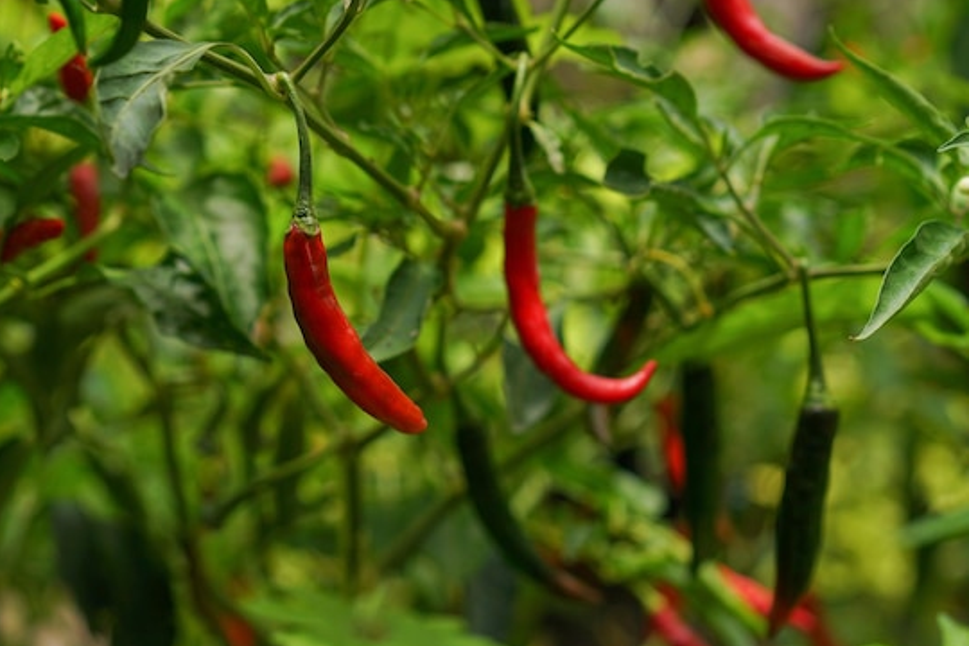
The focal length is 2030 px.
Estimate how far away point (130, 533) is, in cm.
78.8
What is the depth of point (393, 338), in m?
0.56
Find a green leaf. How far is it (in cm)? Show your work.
Pixel: (223, 243)
Opposite edges: (198, 182), (250, 343)
Span in pixels = sqrt((250 - 198)**2 + (343 - 182)**2) = 169 px
True span ~ 5.0 cm
Depth = focal length * true span / span in pixels = 2030 * 5.0 / 169 = 60.1 cm
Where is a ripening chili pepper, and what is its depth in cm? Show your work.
Pixel: (804, 483)
Opposite edges: (772, 634), (804, 271)
Span in pixels = sqrt((804 - 772)**2 + (634 - 271)**2) = 364 px
True span ~ 10.6 cm
Depth = focal length * true span / span in pixels = 2030 * 10.6 / 364 = 59.1 cm
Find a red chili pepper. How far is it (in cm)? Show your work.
Pixel: (341, 336)
Opposite edges: (284, 241), (401, 431)
Span in pixels = sqrt((401 - 284)**2 + (431 - 241)**2) = 223 px
True span ~ 5.5 cm
Depth = focal length * true span / span in pixels = 2030 * 5.5 / 223 = 50.1 cm
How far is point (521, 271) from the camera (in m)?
0.58
